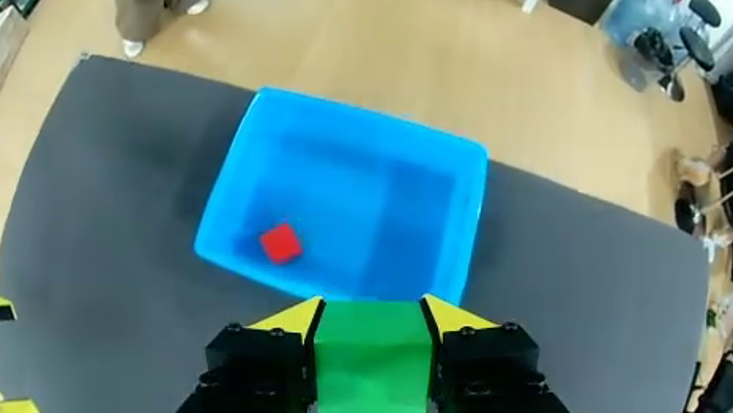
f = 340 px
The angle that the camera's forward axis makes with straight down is 14°.
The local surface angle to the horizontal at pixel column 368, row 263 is 1°.
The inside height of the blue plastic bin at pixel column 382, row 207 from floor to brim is 7.0 cm.
